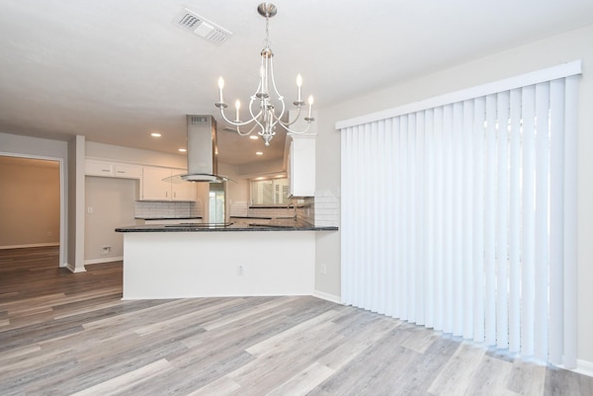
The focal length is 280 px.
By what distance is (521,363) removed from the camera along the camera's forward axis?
1.95m

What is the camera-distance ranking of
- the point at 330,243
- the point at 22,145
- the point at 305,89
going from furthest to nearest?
1. the point at 22,145
2. the point at 330,243
3. the point at 305,89

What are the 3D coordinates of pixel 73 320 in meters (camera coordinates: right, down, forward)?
(-2.16, 1.19, 2.76)

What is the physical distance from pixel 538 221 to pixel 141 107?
410cm

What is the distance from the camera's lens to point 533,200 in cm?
202

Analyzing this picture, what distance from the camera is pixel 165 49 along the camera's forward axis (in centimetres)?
218

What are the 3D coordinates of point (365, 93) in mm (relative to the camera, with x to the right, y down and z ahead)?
(726, -1100, 2944)

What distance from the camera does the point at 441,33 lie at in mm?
1935

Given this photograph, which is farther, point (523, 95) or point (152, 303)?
point (152, 303)

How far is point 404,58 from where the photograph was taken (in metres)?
2.27

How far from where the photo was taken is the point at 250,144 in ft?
17.4

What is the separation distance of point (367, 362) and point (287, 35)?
2379mm

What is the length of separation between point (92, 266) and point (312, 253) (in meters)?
4.46

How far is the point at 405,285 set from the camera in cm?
271

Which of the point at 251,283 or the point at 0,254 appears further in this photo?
the point at 0,254

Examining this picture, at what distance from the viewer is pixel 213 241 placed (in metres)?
3.54

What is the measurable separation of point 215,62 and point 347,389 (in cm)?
258

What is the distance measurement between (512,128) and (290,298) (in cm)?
277

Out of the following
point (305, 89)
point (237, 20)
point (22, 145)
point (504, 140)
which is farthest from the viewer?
point (22, 145)

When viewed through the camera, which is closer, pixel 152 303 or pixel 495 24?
pixel 495 24

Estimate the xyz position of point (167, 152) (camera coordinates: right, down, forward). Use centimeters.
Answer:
(-280, -99, 619)

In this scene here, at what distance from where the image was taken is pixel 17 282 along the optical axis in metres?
4.15

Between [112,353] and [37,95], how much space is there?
112 inches
